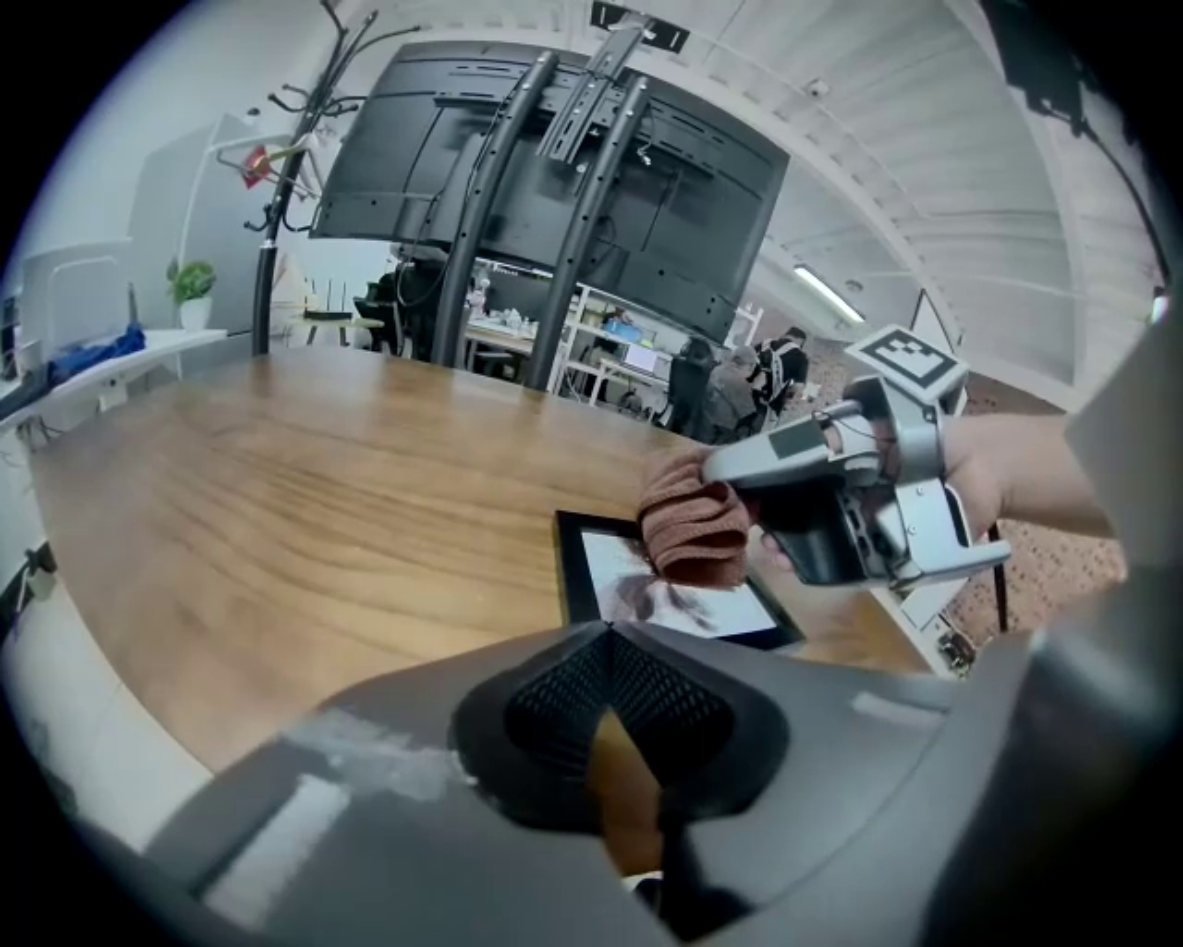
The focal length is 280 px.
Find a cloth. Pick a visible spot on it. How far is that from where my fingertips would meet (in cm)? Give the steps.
Where the fingertips would meet: pixel (615, 610), depth ≈ 11.0 cm
Cloth: pixel (695, 526), depth ≈ 15.3 cm
Ahead = object depth − fingertip depth = 15.3 − 11.0 = 4.3 cm
Right of the fingertips ≈ 4.9 cm
Down from the fingertips ≈ -2.8 cm
Total distance = √(ahead² + right² + down²) = √(4.3² + 4.9² + (-2.8)²) = 7.1 cm
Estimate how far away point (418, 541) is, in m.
0.138
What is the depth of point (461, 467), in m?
0.216
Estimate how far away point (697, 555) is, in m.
0.148
